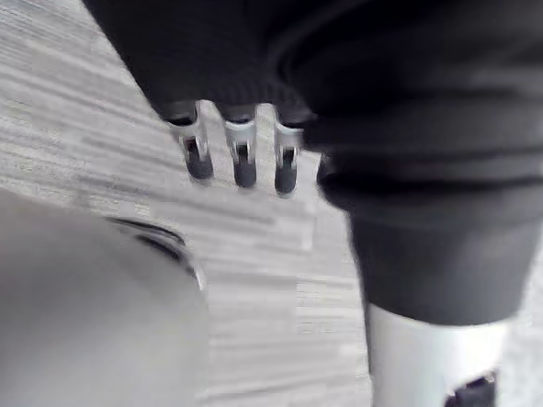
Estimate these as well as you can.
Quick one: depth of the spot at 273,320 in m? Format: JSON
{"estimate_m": 0.732}
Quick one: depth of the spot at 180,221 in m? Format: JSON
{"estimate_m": 0.589}
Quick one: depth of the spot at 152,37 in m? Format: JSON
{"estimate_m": 0.074}
